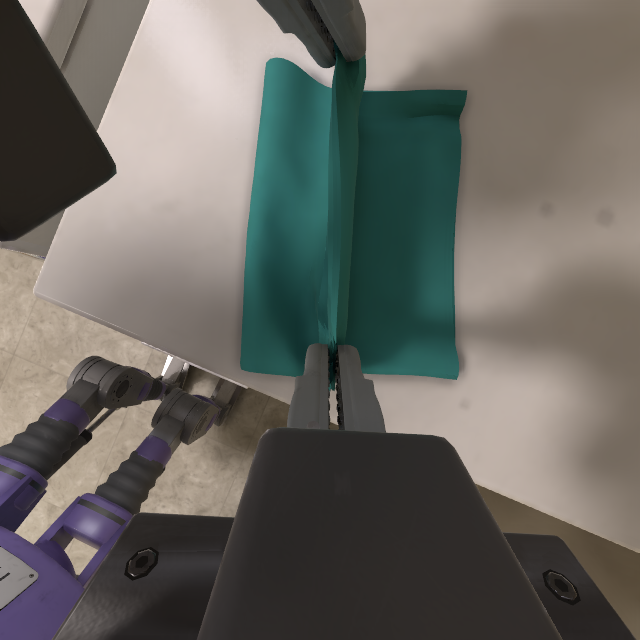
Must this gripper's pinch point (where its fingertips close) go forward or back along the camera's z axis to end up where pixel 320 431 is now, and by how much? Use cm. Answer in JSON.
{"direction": "back", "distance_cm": 11.9}

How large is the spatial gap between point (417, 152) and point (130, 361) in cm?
118.1

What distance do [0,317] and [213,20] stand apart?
139.7 centimetres

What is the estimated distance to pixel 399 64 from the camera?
8.64 inches

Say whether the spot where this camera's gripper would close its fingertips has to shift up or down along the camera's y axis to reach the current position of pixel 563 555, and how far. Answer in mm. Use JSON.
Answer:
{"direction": "down", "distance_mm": 20}

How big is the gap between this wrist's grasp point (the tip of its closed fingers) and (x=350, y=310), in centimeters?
6.3

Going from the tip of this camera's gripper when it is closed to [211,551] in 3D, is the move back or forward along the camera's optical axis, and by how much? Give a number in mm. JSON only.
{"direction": "back", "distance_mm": 117}

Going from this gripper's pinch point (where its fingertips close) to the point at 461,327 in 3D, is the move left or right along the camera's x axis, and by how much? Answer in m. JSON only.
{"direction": "right", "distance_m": 0.099}

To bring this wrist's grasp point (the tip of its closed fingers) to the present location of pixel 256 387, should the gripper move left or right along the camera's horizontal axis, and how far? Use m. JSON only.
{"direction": "left", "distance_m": 0.055}

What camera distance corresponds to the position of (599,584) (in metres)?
0.37

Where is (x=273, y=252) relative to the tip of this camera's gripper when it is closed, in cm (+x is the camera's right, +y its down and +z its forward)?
(-3.9, -6.9, 4.1)

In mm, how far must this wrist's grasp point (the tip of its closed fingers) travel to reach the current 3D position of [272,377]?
75

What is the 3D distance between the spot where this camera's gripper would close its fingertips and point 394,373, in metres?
0.07

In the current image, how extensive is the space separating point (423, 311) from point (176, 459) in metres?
1.17

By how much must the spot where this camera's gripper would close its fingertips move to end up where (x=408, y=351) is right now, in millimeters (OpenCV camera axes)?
(58, 2, 49)

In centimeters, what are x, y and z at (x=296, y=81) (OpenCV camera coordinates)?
(-1.6, -16.3, 20.4)

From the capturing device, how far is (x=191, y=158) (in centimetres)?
22.1

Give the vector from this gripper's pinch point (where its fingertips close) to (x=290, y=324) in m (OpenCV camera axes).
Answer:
(-0.027, -0.018, 0.034)

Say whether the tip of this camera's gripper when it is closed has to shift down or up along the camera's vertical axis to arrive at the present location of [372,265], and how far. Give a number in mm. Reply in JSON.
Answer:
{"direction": "up", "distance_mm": 62}

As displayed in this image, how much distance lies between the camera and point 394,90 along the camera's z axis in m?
0.22
